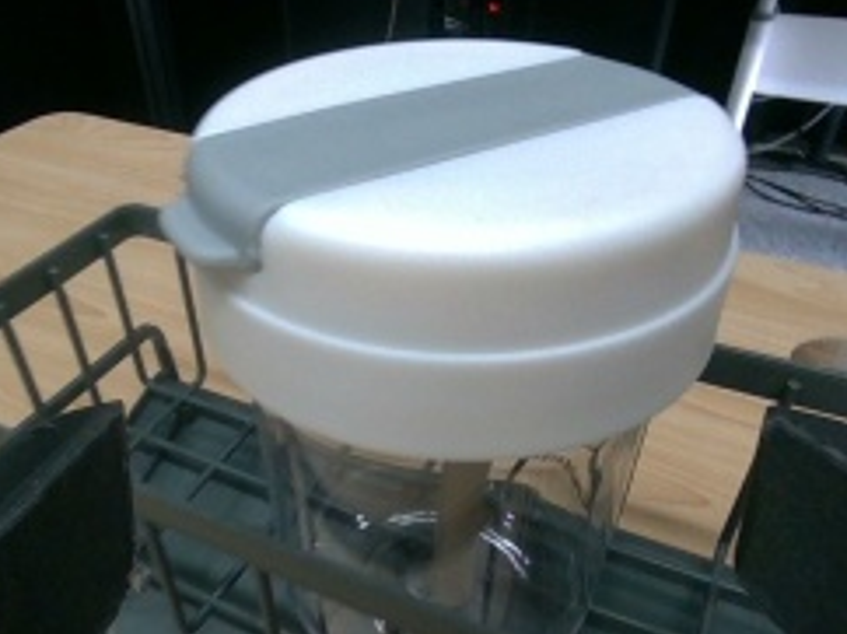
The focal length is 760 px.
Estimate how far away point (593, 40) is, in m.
1.57
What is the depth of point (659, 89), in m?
0.12
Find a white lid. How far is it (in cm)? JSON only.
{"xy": [467, 222], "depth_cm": 8.8}
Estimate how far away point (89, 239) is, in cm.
21.4
